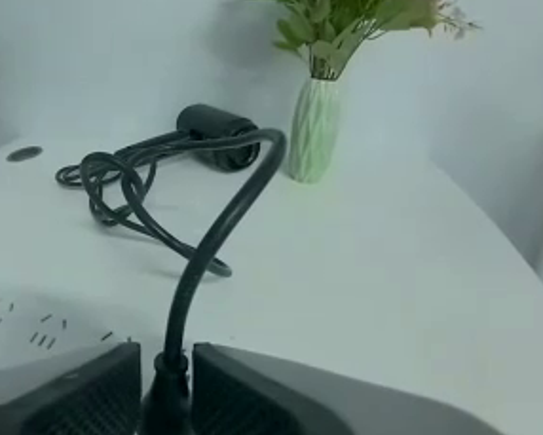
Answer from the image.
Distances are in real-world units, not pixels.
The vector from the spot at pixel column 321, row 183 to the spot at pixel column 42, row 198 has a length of 36 centimetres.
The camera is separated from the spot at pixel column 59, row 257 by 21 centimetres.
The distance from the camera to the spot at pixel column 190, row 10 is 36 centimetres.
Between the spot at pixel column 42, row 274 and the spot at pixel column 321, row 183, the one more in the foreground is the spot at pixel column 42, row 274.
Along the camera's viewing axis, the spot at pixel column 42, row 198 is 27 centimetres out.
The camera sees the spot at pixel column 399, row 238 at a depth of 31 centimetres.
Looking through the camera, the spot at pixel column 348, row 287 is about 24 centimetres away.
